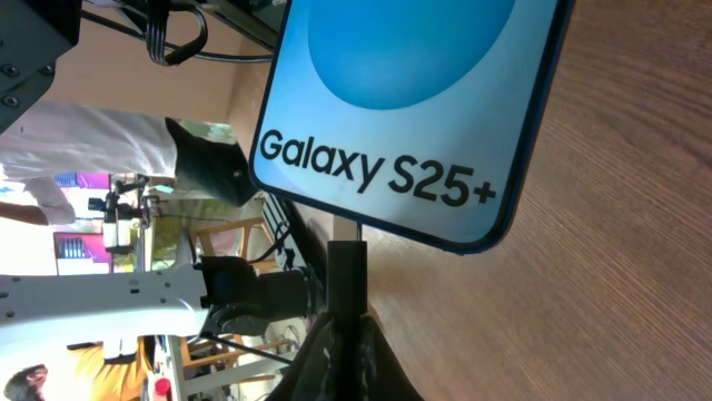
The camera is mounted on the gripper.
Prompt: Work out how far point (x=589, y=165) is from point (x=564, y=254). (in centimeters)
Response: Approx. 6.1 cm.

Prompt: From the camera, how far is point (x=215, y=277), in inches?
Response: Approx. 15.7 in.

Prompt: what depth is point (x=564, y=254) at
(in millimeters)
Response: Approx. 244 mm.

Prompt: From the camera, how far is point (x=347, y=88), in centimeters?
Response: Approx. 9.4 cm.

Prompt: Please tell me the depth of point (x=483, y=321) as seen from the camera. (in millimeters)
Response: Approx. 295 mm.

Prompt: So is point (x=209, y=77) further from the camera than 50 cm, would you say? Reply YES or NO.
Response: YES.

